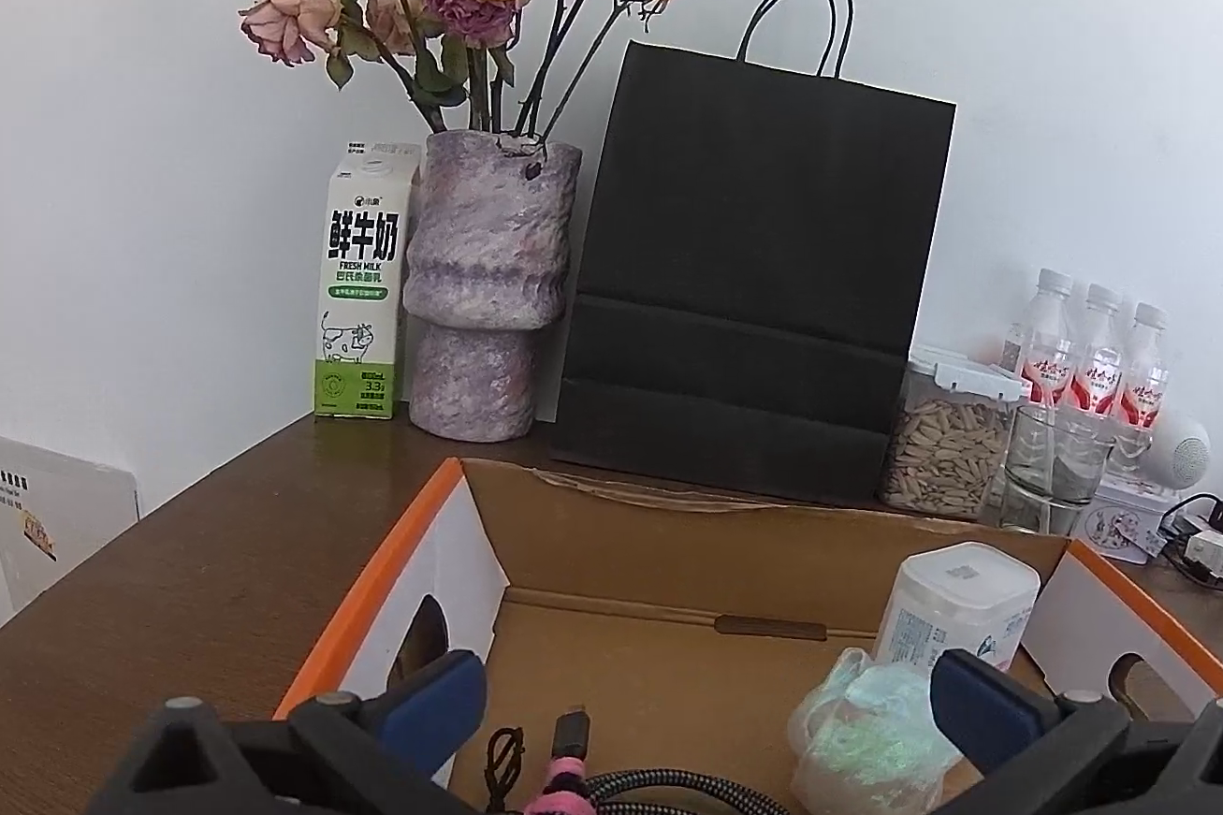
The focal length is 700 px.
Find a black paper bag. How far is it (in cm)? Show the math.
Pixel: (764, 209)
Edges: (583, 245), (916, 310)
Apparent size = sqrt((916 - 583)^2 + (310 - 245)^2) = 339 px
Real size ≈ 24.7 cm
Depth = focal length * real size / apparent size = 700 * 24.7 / 339 = 51.0 cm
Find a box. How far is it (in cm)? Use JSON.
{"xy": [374, 180], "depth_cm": 47.0}
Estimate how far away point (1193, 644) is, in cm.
24.7
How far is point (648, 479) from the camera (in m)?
0.53
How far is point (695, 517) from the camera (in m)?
0.32
